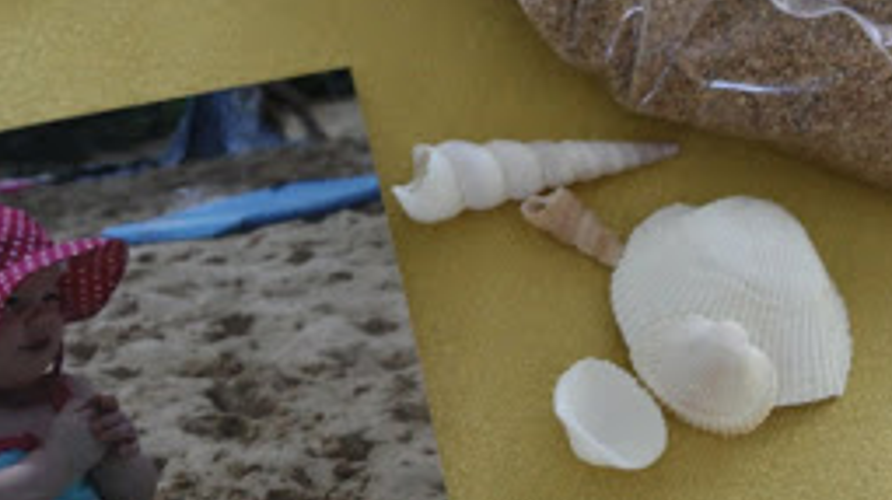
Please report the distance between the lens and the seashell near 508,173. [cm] 76.8 cm.
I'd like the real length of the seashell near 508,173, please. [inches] 2.4 in.
